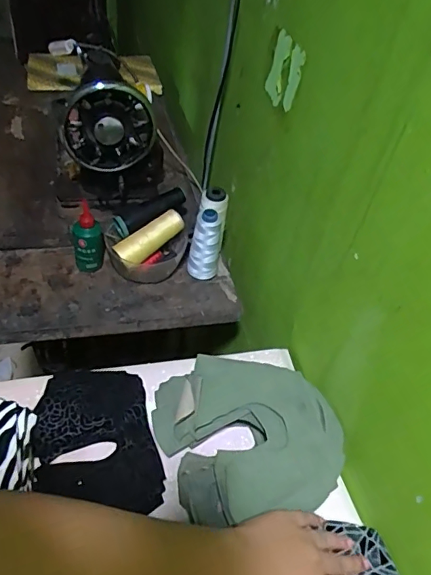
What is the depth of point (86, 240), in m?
0.714
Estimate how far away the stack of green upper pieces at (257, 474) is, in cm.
53.2
